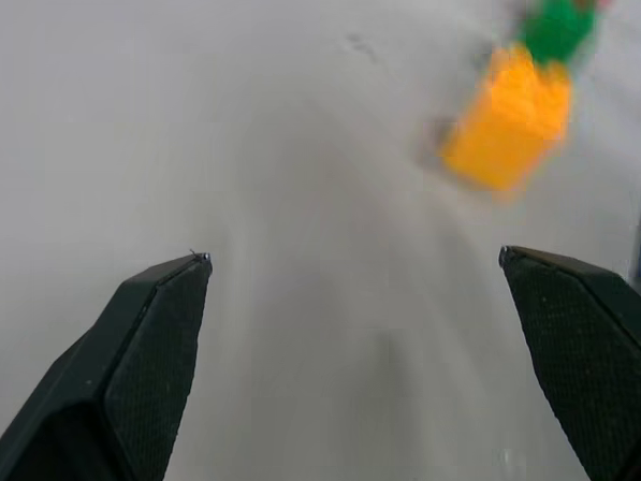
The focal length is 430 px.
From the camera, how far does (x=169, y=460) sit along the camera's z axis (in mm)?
72

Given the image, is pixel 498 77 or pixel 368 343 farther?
pixel 498 77

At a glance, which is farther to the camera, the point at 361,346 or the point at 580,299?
the point at 361,346

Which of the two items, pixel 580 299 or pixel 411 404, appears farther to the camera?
pixel 411 404

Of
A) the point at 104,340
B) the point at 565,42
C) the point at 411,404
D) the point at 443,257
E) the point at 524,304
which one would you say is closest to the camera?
the point at 104,340

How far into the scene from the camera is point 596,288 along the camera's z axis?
2.79 inches

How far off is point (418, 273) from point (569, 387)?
0.079 metres

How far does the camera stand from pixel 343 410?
0.118 m

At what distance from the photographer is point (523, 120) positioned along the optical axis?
0.159 metres

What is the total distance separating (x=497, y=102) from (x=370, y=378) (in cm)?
11.3

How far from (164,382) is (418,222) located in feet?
0.393

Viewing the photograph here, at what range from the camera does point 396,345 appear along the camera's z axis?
134 mm

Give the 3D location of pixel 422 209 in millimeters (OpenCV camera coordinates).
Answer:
(41, -12, 171)

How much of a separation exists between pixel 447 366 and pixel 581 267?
2.56 inches

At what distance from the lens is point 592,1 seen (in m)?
0.243

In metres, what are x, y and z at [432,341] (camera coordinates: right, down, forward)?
(0.036, 0.033, 0.136)

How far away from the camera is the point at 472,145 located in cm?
17.7

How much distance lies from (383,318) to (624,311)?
0.079m

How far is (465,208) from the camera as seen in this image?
0.177 m

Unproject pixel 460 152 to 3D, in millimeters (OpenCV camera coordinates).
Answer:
(60, -38, 183)

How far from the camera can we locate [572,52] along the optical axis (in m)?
0.242

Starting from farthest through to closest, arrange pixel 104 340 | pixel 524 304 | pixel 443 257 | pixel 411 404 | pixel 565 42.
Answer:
pixel 565 42 > pixel 443 257 > pixel 411 404 > pixel 524 304 > pixel 104 340

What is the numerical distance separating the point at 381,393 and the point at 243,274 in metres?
0.056
